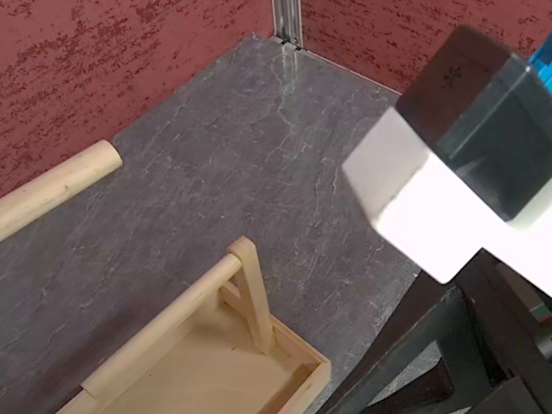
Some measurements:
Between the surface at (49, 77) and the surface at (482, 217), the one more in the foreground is the surface at (482, 217).
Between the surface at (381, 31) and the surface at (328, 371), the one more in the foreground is the surface at (328, 371).
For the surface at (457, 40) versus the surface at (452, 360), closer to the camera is the surface at (457, 40).
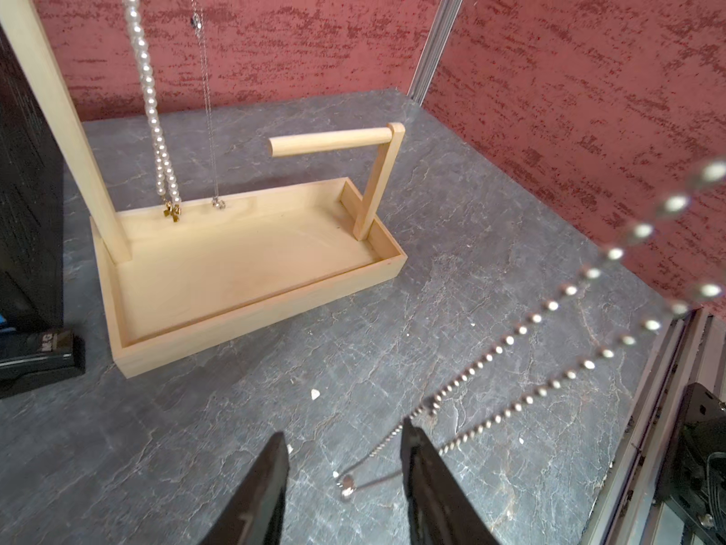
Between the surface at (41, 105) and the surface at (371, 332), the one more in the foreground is the surface at (41, 105).
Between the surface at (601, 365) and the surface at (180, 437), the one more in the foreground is the surface at (180, 437).
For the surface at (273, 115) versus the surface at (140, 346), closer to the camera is the surface at (140, 346).
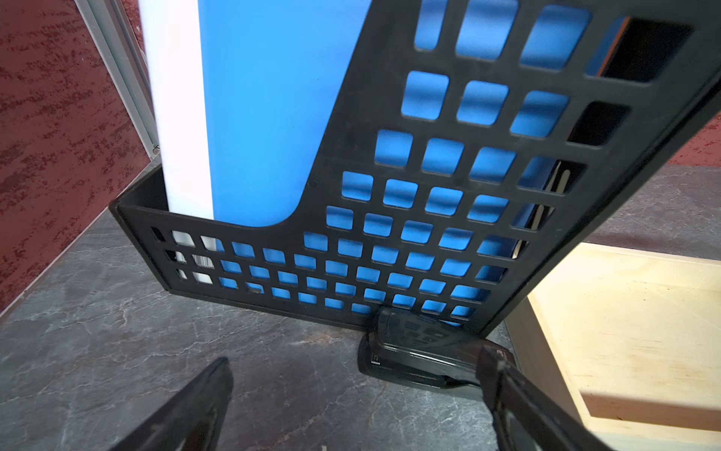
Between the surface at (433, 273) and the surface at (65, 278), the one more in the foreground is the surface at (433, 273).
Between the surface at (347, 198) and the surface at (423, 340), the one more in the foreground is the surface at (347, 198).
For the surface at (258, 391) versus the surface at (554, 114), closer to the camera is the surface at (554, 114).
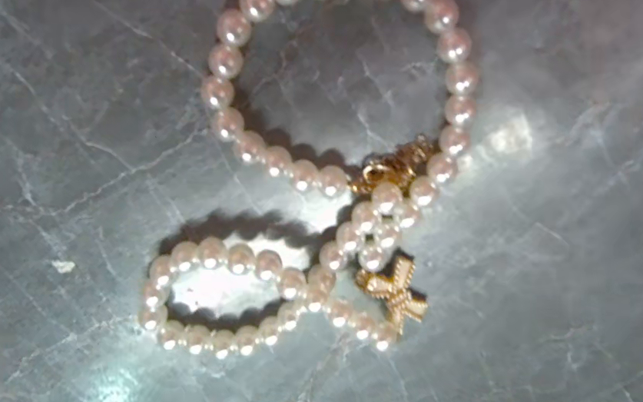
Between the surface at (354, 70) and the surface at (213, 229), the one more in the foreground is the surface at (354, 70).
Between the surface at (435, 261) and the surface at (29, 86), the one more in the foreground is the surface at (29, 86).
